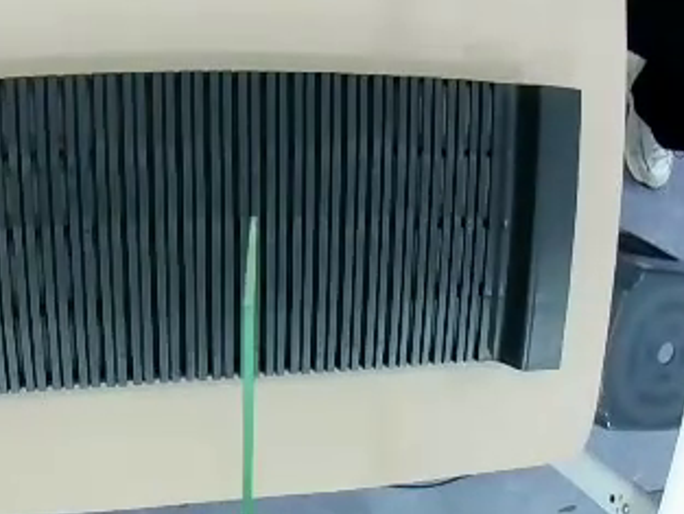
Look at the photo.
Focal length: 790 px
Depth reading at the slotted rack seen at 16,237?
40.1 cm or so.
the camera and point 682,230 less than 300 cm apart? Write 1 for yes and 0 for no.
1
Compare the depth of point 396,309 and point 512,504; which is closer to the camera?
That would be point 396,309.
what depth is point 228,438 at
The depth is 48.4 cm.
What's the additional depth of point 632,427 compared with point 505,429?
67.2 cm farther.
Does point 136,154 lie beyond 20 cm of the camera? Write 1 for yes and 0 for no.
1
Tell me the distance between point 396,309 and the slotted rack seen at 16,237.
It's about 22.9 cm.
